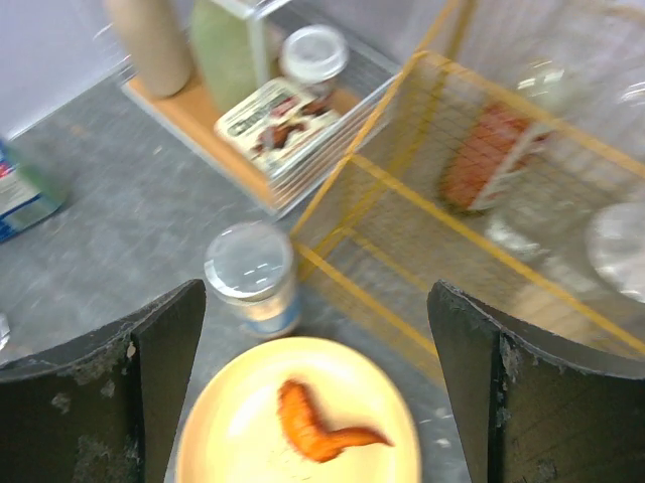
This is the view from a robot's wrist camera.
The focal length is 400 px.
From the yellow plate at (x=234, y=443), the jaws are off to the right as seen in the photo.
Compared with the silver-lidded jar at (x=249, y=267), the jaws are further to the right in the image.
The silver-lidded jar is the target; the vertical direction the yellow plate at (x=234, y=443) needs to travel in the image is up.
